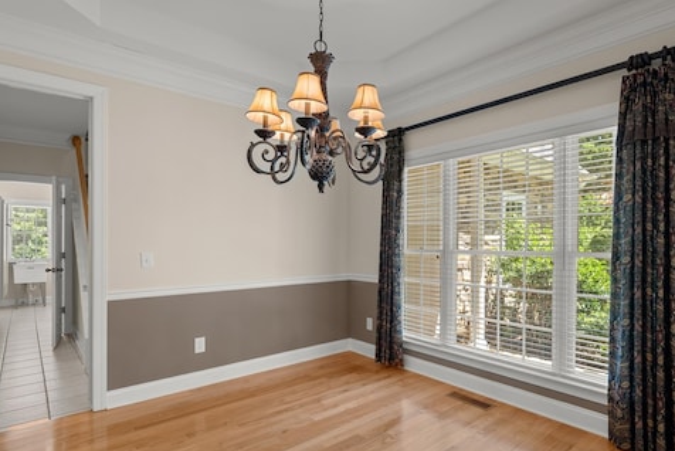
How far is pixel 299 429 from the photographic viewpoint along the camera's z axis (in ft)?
8.99

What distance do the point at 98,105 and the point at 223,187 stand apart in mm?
1120

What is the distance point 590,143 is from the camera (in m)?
2.72

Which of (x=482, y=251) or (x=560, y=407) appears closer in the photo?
(x=560, y=407)

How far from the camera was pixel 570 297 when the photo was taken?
109 inches

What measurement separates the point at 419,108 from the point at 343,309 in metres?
2.33

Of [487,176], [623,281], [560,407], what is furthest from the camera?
[487,176]

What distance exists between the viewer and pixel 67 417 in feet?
9.73

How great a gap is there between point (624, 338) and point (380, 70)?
293 centimetres

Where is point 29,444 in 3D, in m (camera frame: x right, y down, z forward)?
(-1.93, 1.38, 2.57)

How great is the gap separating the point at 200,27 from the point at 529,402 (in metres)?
3.87

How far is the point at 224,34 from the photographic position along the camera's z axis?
339cm

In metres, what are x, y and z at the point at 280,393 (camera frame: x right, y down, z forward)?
(-0.47, 1.41, 3.37)

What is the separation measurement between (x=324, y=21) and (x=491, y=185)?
1848 millimetres

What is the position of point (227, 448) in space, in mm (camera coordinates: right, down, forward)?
(-675, 1384, 2491)

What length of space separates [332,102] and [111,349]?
3019 mm

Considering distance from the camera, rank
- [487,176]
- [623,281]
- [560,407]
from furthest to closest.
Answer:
[487,176] → [560,407] → [623,281]

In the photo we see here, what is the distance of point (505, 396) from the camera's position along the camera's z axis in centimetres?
312

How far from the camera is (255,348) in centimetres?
391

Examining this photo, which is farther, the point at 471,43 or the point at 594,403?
the point at 471,43

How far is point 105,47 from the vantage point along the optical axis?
3.10 metres

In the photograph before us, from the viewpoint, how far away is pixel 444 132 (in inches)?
144

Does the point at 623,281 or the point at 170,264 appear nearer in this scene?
the point at 623,281
